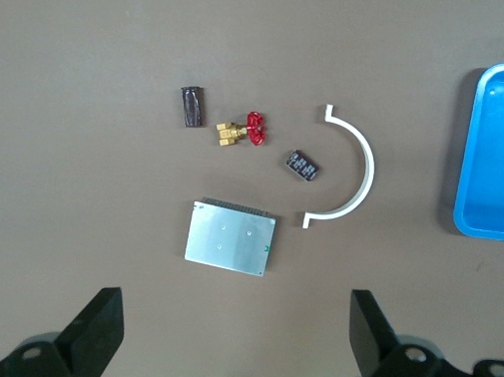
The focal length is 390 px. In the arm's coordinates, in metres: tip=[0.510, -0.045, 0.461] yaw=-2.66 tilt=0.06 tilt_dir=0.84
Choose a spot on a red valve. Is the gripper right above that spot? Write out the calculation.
Red valve: pixel (255, 128)
Going straight down, the gripper lands at: (271, 171)
Gap right in the picture: about -0.022 m
Gap up in the picture: about 0.071 m
Picture right, in the arm's axes = (cos(yaw), sin(yaw)) = (cos(-2.66), sin(-2.66)) = (-0.886, -0.463)
Picture up, in the arm's axes = (-sin(yaw), cos(yaw)) = (0.463, -0.886)
Move = gap right * picture right + gap up * picture up = -0.022 * (-0.886, -0.463) + 0.071 * (0.463, -0.886) = (0.052, -0.053) m
New position = tip + move = (0.510, -0.045) + (0.052, -0.053) = (0.562, -0.098) m
Length of the move = sqrt(0.052^2 + (-0.053)^2) = 0.074 m
Lined up (within 0.02 m)? 0.074 >= 0.02, so no
